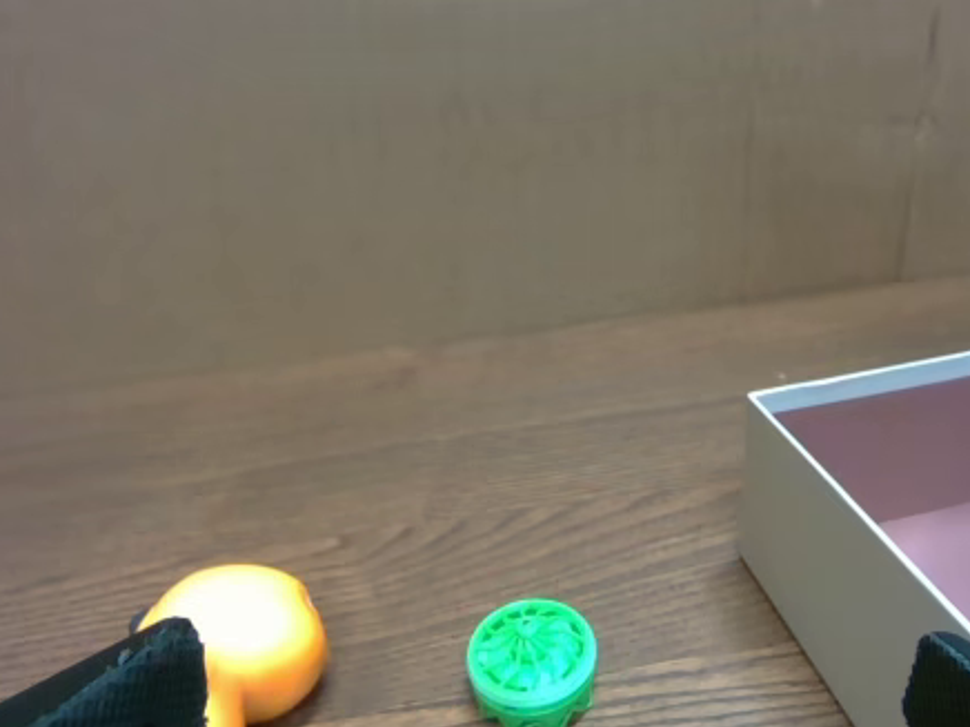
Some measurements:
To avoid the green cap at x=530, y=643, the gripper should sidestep right.
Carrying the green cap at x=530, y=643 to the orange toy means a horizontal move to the left in the frame.
